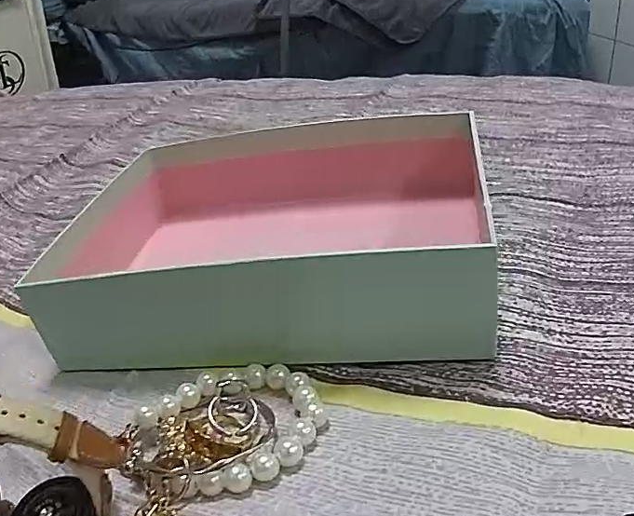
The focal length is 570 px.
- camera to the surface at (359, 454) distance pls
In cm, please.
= 17.9
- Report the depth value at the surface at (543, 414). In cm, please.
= 17.7
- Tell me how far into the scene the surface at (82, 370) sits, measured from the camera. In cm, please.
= 24.5
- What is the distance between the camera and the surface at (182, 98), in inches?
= 22.6
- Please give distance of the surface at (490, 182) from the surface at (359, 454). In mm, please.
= 206
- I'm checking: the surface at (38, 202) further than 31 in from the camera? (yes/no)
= no
